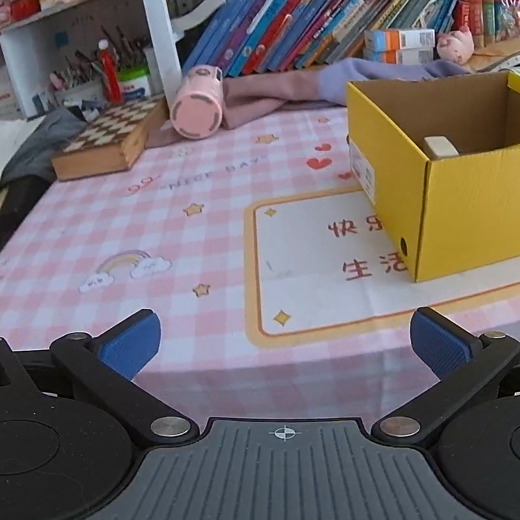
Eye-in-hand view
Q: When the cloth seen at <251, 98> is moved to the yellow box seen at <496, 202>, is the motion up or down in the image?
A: down
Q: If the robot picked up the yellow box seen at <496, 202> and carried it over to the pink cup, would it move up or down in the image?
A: up
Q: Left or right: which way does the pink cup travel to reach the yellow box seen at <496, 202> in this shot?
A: right
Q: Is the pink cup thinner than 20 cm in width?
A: Yes.
